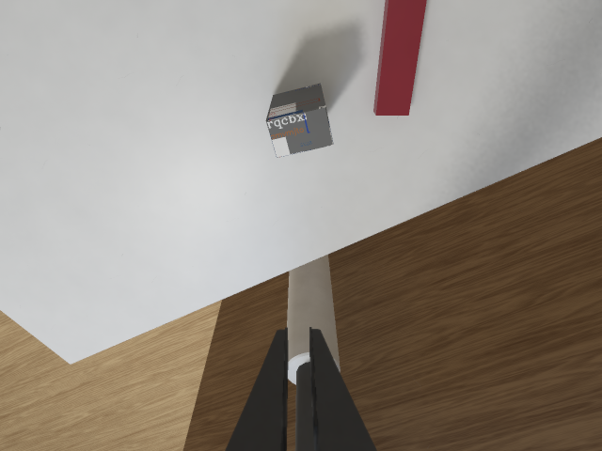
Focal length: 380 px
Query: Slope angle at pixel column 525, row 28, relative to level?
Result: 0°
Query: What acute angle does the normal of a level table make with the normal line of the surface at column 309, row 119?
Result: 0°
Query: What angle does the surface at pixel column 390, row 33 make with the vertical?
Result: 89°
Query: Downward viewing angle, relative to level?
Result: 59°
